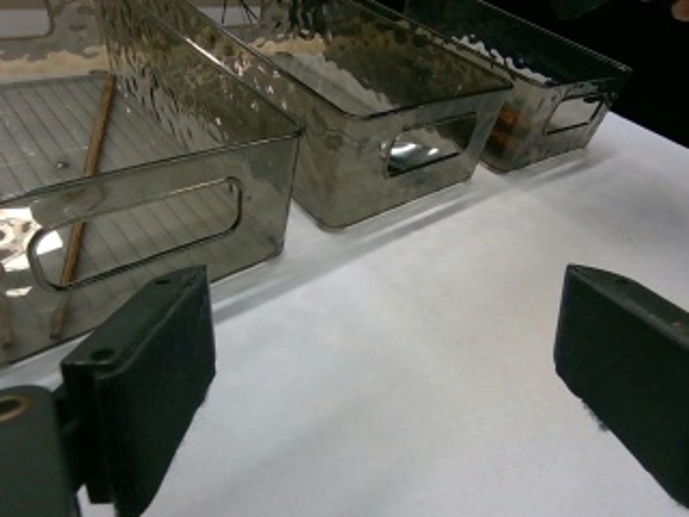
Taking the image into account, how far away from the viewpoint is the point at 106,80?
363 millimetres

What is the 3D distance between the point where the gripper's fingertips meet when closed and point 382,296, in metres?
0.141

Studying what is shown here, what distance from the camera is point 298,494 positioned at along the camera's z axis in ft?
0.555

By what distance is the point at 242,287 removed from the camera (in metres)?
0.239

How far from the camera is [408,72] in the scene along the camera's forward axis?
38.9 cm

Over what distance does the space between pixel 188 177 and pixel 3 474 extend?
0.149 meters

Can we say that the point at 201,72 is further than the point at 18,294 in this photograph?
Yes

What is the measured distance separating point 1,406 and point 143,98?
1.088 ft

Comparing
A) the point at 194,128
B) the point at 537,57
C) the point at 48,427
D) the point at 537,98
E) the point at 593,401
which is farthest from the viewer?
the point at 537,57

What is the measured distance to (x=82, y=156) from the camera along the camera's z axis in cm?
29.4

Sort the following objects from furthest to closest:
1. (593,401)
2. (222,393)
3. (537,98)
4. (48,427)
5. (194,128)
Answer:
(537,98) > (194,128) > (222,393) > (593,401) > (48,427)

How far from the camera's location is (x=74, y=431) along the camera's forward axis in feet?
0.202

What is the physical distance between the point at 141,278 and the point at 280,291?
2.72 inches

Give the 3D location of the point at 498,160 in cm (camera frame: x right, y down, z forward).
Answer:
(12.6, -8.0, 38.0)

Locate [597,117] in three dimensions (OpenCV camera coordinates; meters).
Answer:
(0.231, -0.129, 0.422)

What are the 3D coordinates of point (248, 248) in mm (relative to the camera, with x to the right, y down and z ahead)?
(-49, -5, 238)

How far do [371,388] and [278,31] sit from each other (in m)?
0.398

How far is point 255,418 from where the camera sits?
18.8cm

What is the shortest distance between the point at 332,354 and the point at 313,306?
0.030 meters

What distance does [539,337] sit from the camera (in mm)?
252

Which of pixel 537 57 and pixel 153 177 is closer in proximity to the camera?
pixel 153 177

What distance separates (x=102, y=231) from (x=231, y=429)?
0.436 feet

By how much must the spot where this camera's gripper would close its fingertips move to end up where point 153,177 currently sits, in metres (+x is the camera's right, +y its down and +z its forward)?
(-0.081, -0.038, 0.060)

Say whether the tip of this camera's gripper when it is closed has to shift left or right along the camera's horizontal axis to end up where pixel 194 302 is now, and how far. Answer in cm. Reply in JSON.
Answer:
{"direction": "left", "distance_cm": 3.9}

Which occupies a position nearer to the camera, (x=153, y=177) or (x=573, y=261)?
(x=153, y=177)

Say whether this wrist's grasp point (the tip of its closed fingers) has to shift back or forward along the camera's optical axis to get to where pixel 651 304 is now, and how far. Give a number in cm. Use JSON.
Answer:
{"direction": "back", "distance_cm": 3.5}

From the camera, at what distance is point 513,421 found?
0.686 ft
